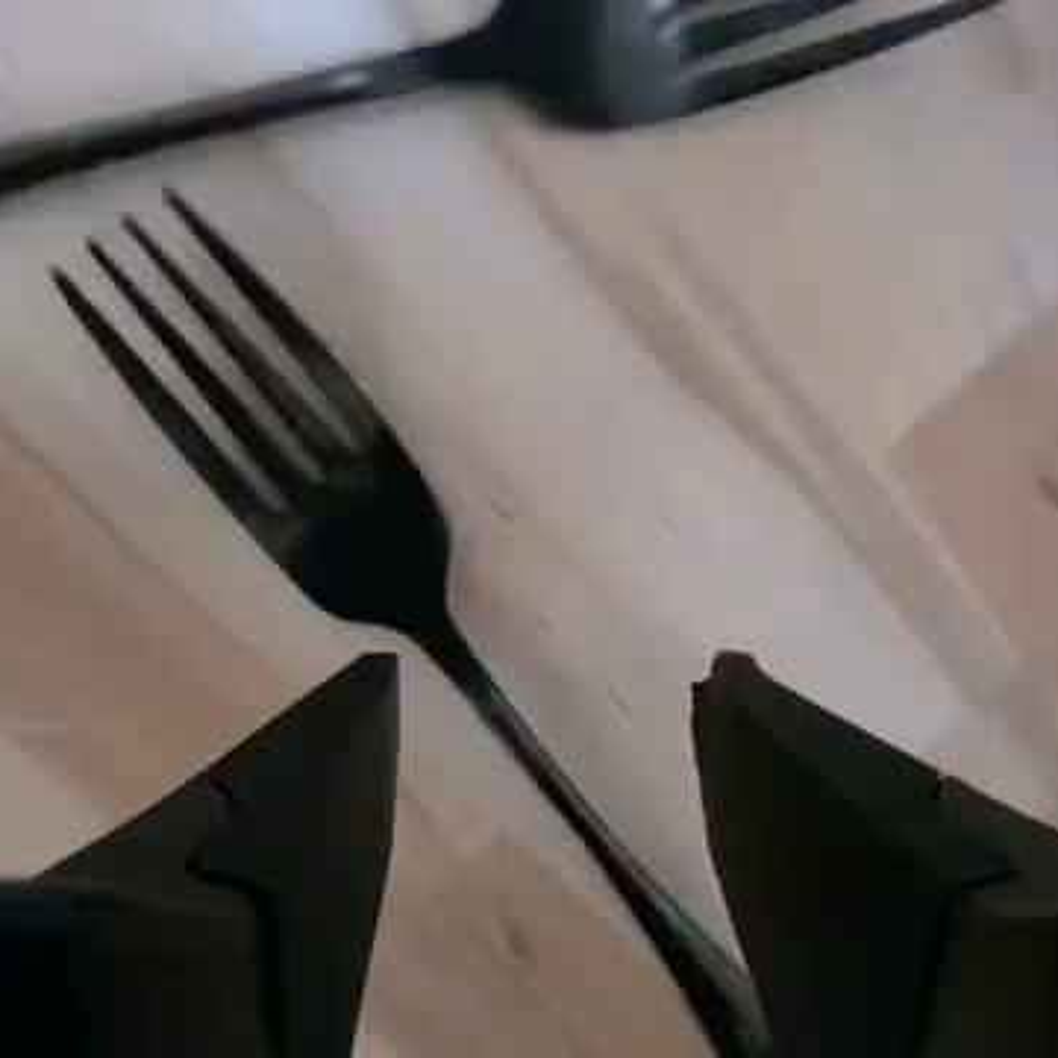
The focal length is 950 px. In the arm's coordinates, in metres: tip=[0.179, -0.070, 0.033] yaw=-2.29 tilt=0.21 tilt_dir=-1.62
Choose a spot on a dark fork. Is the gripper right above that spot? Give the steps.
Dark fork: at (336, 509)
Going straight down, the gripper lands at: (474, 590)
Error right in the picture ≈ -0.021 m
Error up in the picture ≈ 0.013 m
Picture right, in the arm's axes = (cos(yaw), sin(yaw)) = (cos(-2.29), sin(-2.29)) = (-0.659, -0.752)
Picture up, in the arm's axes = (-sin(yaw), cos(yaw)) = (0.752, -0.659)
Move = error right × picture right + error up × picture up = -0.021 × (-0.659, -0.752) + 0.013 × (0.752, -0.659) = (0.024, 0.007) m
Goal = tip + move = (0.179, -0.070) + (0.024, 0.007) = (0.203, -0.063) m
Length of the move = √(0.024² + 0.007²) = 0.025 m
Lined up (within 0.02 m)? 0.025 ≥ 0.02, so no
